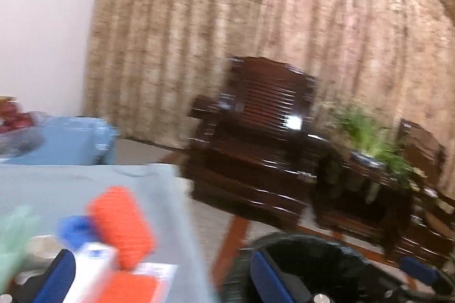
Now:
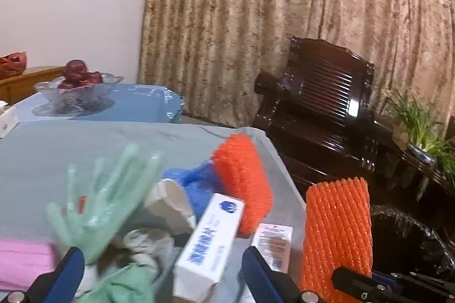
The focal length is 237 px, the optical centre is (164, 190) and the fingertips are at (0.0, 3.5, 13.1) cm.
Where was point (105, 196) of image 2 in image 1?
[2, 248]
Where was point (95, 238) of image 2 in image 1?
out of view
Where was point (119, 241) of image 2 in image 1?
[17, 279]
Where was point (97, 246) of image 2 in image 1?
out of view
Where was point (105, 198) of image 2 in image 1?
[2, 249]
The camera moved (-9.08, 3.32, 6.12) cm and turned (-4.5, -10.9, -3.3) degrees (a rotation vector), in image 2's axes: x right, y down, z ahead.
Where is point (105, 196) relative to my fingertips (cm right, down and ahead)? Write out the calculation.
Match in image 1: (2, 248)
Lens distortion: too large to triangulate
Depth ≈ 18.4 cm
Right of the camera = (x − centre x) × depth ÷ focal length = (105 − 164) × 18.4 ÷ 237 = -4.6 cm
Down from the camera = (y − centre y) × depth ÷ focal length = (196 − 190) × 18.4 ÷ 237 = 0.5 cm
From the fingertips = (right, down, depth) − fingertips = (-4.6, 0.5, 18.4) − (0.0, 3.5, 13.1) = (-4.6, -3.0, 5.3) cm
Between the fingers? no
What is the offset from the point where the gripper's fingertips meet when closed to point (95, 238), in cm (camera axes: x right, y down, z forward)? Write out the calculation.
Match in image 1: out of view, so can't triangulate
Depth ≈ 16.8 cm
Right of the camera ≈ -5.1 cm
Down from the camera ≈ 3.5 cm
From the fingertips = (right, down, depth) − fingertips = (-5.1, 3.5, 16.8) − (0.0, 3.5, 13.1) = (-5.1, 0.0, 3.7) cm
Between the fingers? no
